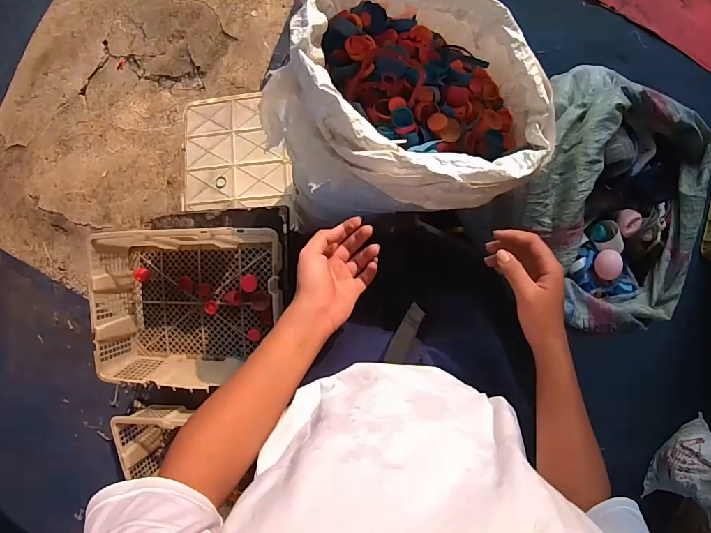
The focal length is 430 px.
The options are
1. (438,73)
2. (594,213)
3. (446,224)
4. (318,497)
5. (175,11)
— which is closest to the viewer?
(318,497)

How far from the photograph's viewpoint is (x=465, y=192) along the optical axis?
550 mm

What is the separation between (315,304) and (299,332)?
0.038 metres

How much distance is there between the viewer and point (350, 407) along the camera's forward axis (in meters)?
0.363

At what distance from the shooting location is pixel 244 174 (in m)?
1.132

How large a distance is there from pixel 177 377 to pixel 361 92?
743 millimetres

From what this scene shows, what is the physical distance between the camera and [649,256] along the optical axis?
2.650 feet

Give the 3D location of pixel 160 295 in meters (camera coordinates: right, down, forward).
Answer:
(-0.509, 0.080, 1.036)

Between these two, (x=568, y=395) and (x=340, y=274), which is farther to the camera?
(x=340, y=274)

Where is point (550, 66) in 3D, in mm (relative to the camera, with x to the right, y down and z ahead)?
(795, -799, 1468)

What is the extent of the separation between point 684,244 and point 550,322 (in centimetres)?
59.8

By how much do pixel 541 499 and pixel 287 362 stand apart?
30.5 centimetres

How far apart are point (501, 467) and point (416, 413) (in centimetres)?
9.4

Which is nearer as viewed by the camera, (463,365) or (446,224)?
(463,365)

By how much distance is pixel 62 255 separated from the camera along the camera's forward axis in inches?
59.70

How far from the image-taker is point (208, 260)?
101.9 centimetres

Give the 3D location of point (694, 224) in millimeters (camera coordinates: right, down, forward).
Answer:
(739, -82, 712)

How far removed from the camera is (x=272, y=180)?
113.4cm

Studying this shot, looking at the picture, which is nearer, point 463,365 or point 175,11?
point 463,365

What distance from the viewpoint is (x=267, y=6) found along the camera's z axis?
1.400 metres

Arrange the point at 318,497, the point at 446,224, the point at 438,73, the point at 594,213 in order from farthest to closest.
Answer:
the point at 446,224
the point at 594,213
the point at 438,73
the point at 318,497

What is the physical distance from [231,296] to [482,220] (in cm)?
61.8

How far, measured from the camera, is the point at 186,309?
1035 millimetres
